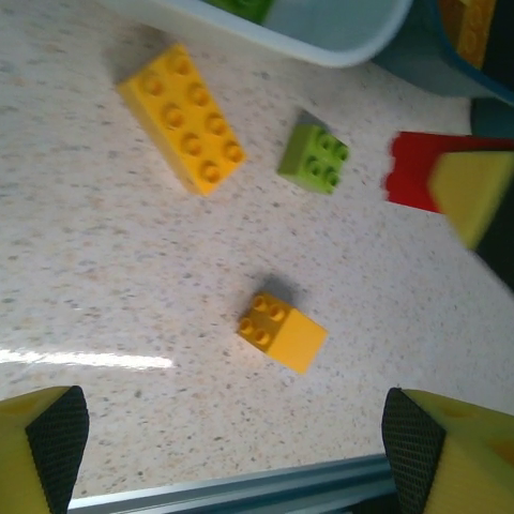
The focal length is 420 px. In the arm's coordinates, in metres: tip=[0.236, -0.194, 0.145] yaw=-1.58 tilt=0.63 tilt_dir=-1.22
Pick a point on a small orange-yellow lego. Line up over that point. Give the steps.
Small orange-yellow lego: at (281, 332)
Where the gripper would land: (78, 267)
Error right in the picture ≈ 0.100 m
Error up in the picture ≈ -0.047 m
Picture right, in the arm's axes = (cos(yaw), sin(yaw)) = (cos(-1.58), sin(-1.58)) = (-0.009, -1.000)
Picture up, in the arm's axes = (-sin(yaw), cos(yaw)) = (1.000, -0.009)
Move = error right * picture right + error up * picture up = 0.100 * (-0.009, -1.000) + (-0.047) * (1.000, -0.009) = (-0.048, -0.100) m
Target = tip + move = (0.236, -0.194) + (-0.048, -0.100) = (0.188, -0.294) m
Distance to move = sqrt((-0.048)^2 + (-0.100)^2) = 0.111 m
Lined up already (within 0.02 m)? 0.111 >= 0.02, so no
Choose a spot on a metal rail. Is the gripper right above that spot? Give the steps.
Metal rail: at (240, 486)
Where the gripper would land: (78, 267)
Error right in the picture ≈ 0.098 m
Error up in the picture ≈ -0.182 m
Picture right, in the arm's axes = (cos(yaw), sin(yaw)) = (cos(-1.58), sin(-1.58)) = (-0.009, -1.000)
Picture up, in the arm's axes = (-sin(yaw), cos(yaw)) = (1.000, -0.009)
Move = error right * picture right + error up * picture up = 0.098 * (-0.009, -1.000) + (-0.182) * (1.000, -0.009) = (-0.183, -0.096) m
Target = tip + move = (0.236, -0.194) + (-0.183, -0.096) = (0.053, -0.290) m
Distance to move = sqrt((-0.183)^2 + (-0.096)^2) = 0.207 m
Lined up (within 0.02 m)? 0.207 >= 0.02, so no
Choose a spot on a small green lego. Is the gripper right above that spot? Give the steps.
Small green lego: at (315, 159)
Where the gripper would land: (78, 267)
Error right in the picture ≈ 0.131 m
Error up in the picture ≈ 0.049 m
Picture right, in the arm's axes = (cos(yaw), sin(yaw)) = (cos(-1.58), sin(-1.58)) = (-0.009, -1.000)
Picture up, in the arm's axes = (-sin(yaw), cos(yaw)) = (1.000, -0.009)
Move = error right * picture right + error up * picture up = 0.131 * (-0.009, -1.000) + 0.049 * (1.000, -0.009) = (0.048, -0.131) m
Target = tip + move = (0.236, -0.194) + (0.048, -0.131) = (0.284, -0.325) m
Distance to move = sqrt(0.048^2 + (-0.131)^2) = 0.140 m
Lined up (within 0.02 m)? 0.140 >= 0.02, so no
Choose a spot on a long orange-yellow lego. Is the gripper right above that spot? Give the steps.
Long orange-yellow lego: at (183, 118)
Where the gripper would land: (78, 267)
Error right in the picture ≈ 0.047 m
Error up in the picture ≈ 0.068 m
Picture right, in the arm's axes = (cos(yaw), sin(yaw)) = (cos(-1.58), sin(-1.58)) = (-0.009, -1.000)
Picture up, in the arm's axes = (-sin(yaw), cos(yaw)) = (1.000, -0.009)
Move = error right * picture right + error up * picture up = 0.047 * (-0.009, -1.000) + 0.068 * (1.000, -0.009) = (0.068, -0.048) m
Target = tip + move = (0.236, -0.194) + (0.068, -0.048) = (0.304, -0.242) m
Distance to move = sqrt(0.068^2 + (-0.048)^2) = 0.083 m
Lined up (within 0.02 m)? 0.083 >= 0.02, so no
